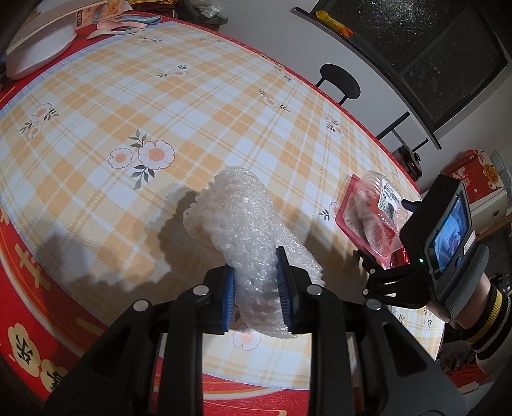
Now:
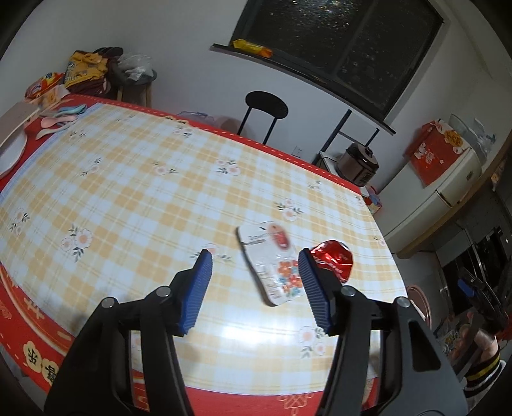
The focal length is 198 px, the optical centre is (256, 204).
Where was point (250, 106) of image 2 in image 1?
[323, 77]
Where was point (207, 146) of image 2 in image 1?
[310, 97]
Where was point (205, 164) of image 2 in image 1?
[313, 113]
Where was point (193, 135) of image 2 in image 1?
[293, 81]
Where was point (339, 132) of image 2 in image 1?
[393, 130]
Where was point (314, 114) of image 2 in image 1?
[375, 105]
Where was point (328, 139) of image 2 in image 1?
[380, 133]
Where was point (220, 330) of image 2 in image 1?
hidden
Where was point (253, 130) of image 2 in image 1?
hidden
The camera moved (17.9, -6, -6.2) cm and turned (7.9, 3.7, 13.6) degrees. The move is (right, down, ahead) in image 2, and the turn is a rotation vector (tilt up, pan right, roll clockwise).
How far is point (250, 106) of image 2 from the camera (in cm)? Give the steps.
In image 1: (323, 77)
Lens distortion: too large to triangulate
Estimated depth ~ 100.2 cm
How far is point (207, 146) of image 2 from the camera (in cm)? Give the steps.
In image 1: (310, 97)
Lens distortion: too large to triangulate
Estimated depth ~ 51.5 cm
